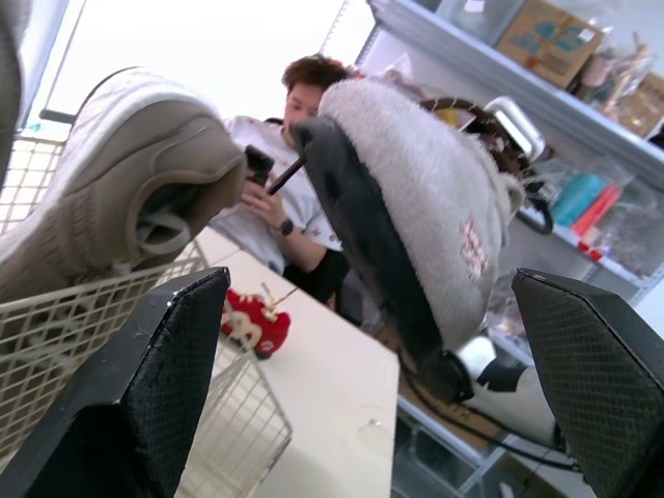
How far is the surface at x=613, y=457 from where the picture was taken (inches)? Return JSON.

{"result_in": 2.6}

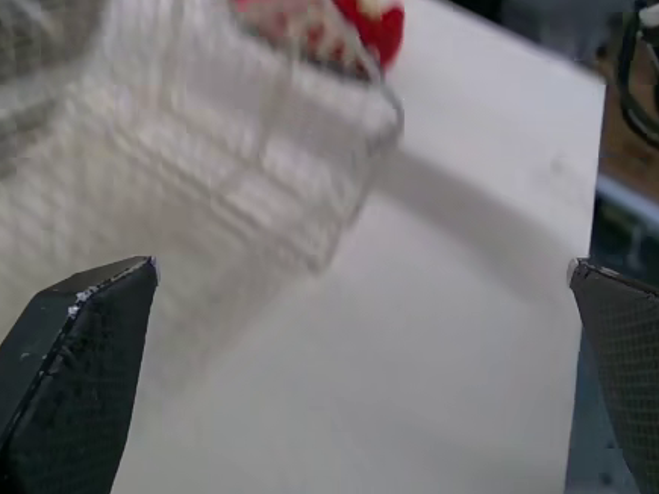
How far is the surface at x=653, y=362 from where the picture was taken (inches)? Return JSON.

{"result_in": 3.2}

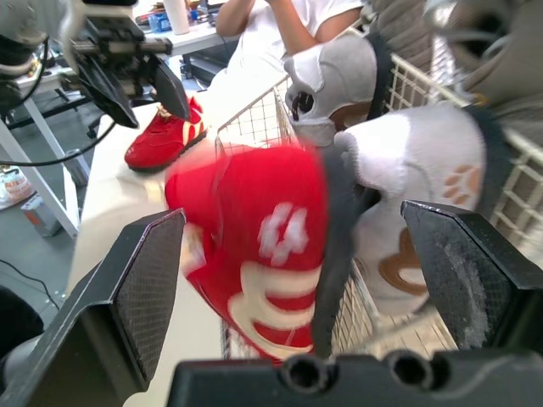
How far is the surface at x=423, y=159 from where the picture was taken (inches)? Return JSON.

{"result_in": 5.5}

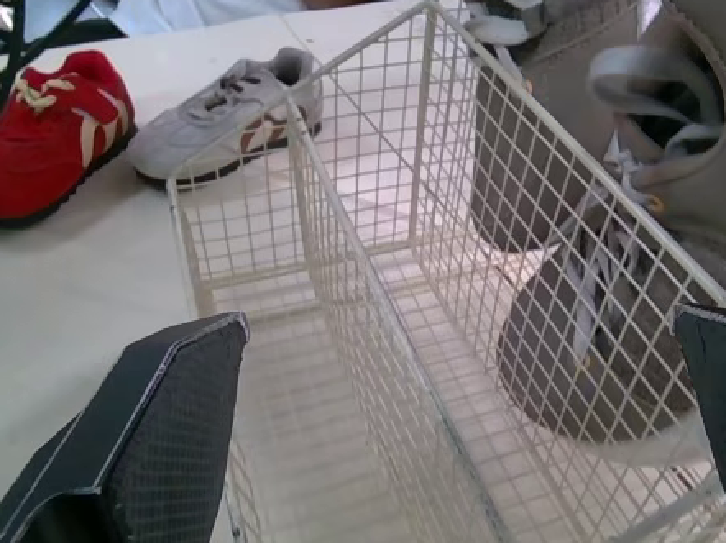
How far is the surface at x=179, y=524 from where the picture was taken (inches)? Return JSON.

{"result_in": 2.9}

